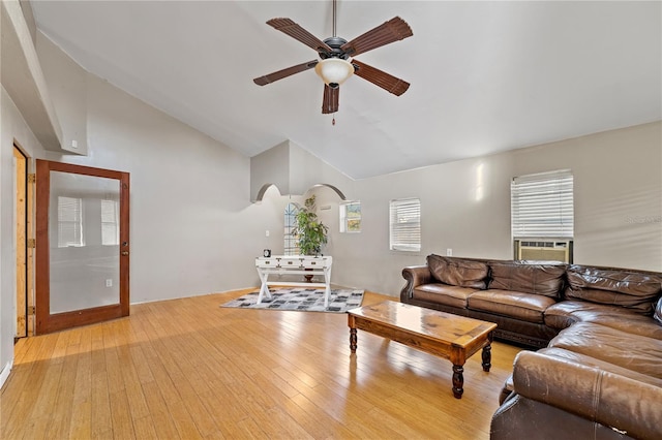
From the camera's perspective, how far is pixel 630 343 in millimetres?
1972

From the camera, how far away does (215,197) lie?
231 inches

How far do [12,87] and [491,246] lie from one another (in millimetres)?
5470

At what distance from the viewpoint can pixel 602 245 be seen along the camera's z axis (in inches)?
127

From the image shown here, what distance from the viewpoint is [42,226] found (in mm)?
3549

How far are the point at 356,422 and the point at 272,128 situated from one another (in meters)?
4.36

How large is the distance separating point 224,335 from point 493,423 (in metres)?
2.92

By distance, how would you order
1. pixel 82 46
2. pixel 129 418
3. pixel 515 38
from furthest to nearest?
pixel 82 46, pixel 515 38, pixel 129 418

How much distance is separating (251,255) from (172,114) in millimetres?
3128

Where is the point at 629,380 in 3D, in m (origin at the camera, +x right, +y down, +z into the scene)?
(1.16, 0.63, 1.13)

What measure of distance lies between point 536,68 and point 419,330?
8.56ft

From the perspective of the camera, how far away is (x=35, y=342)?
3.25 metres

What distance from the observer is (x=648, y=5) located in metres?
2.04

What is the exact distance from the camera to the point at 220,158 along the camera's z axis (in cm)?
595

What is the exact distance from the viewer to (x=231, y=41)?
3.26 m

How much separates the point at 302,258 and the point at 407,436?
3.34 metres

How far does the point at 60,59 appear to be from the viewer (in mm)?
4047

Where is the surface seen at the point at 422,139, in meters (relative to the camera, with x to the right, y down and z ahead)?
(1.31, -1.15, 4.18)

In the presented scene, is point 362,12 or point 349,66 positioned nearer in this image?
point 349,66

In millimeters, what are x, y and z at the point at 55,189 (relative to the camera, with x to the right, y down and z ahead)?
(-3555, -393, 3756)

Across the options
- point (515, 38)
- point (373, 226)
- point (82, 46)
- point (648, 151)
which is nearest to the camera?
point (515, 38)

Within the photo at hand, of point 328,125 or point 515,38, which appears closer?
point 515,38
